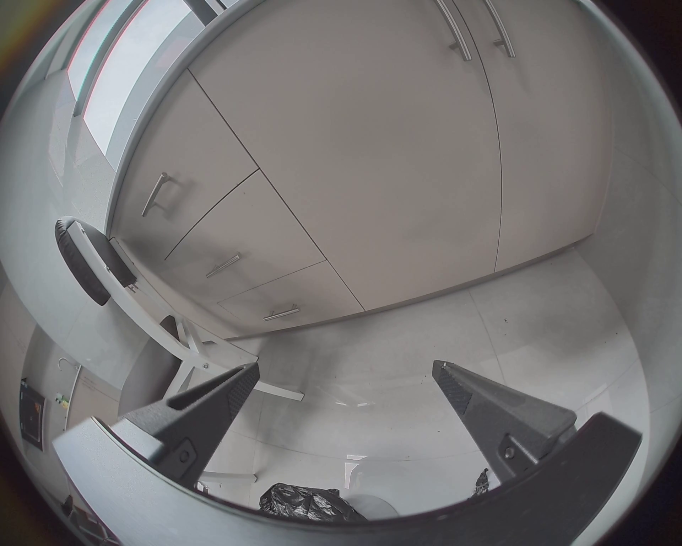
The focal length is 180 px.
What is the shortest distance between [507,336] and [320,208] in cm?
56.8

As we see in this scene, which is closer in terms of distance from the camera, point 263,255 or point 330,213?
point 330,213

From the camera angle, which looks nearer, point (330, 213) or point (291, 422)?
point (330, 213)

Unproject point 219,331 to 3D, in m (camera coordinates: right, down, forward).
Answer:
(-0.570, 0.272, 0.740)

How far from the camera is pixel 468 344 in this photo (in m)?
0.427

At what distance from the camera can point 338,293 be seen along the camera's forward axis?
48.5 centimetres

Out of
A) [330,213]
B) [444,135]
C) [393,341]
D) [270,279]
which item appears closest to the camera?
[444,135]

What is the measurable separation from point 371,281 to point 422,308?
25.1 cm

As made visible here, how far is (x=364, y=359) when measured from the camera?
551 mm

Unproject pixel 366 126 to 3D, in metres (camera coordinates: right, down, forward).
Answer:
(0.035, -0.202, 0.212)

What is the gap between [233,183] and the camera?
0.894ft

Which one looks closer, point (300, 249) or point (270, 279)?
point (300, 249)

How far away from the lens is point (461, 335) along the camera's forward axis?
453mm

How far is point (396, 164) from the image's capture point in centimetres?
24.8

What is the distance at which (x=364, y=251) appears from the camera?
1.233 feet

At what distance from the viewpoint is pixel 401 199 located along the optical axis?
29.0cm

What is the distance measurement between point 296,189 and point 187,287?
20.70 inches

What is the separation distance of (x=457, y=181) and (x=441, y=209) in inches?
2.25

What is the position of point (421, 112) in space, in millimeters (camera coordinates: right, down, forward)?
(110, -220, 190)

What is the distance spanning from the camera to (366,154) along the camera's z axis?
24.1 cm

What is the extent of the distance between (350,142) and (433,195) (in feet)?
0.532

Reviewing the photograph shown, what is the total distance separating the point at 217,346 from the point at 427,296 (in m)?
1.201

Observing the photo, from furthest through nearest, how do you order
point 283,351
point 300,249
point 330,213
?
point 283,351 → point 300,249 → point 330,213
